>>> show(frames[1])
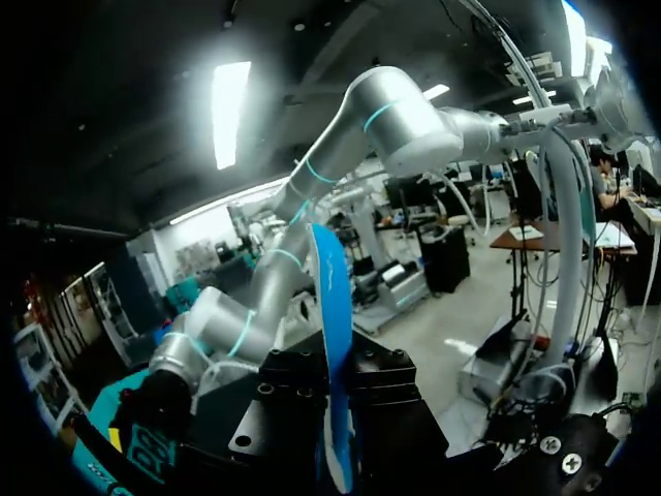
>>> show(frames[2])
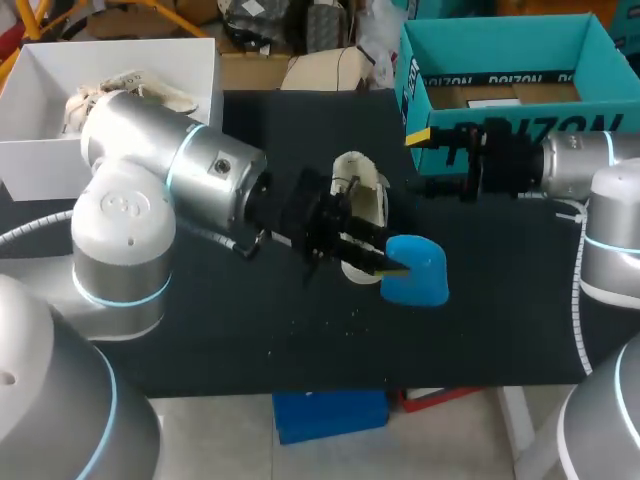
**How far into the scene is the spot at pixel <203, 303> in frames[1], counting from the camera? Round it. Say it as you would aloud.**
Twenty-nine centimetres

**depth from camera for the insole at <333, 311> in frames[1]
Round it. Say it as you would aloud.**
Nine centimetres

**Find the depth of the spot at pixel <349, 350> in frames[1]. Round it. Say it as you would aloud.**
Nine centimetres

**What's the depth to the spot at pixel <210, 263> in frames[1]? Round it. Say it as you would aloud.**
Five hundred sixty-two centimetres

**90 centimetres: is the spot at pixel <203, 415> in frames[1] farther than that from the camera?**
No

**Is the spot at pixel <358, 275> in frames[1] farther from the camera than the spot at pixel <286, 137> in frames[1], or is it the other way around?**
The spot at pixel <286, 137> in frames[1]

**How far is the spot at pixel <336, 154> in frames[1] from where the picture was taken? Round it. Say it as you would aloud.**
Thirty-four centimetres

